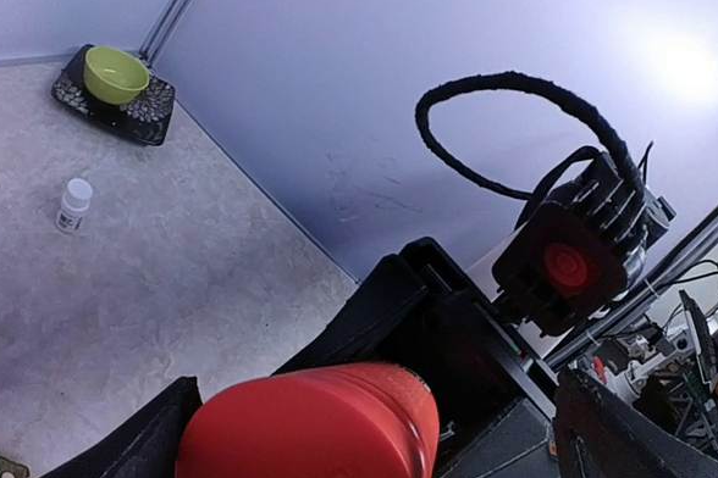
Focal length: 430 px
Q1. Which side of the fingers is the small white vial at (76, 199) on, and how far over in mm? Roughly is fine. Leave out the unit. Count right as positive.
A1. -309

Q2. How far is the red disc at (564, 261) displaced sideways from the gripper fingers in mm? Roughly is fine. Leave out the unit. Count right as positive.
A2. 53

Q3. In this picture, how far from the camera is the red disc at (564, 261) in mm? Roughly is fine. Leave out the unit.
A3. 115

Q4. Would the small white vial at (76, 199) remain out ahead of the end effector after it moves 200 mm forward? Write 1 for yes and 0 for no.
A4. 1

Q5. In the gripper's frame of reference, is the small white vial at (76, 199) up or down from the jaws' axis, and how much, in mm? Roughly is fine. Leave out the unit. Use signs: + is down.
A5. 87

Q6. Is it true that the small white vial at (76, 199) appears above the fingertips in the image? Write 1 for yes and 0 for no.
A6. 1

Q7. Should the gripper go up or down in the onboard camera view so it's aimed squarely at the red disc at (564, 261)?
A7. up

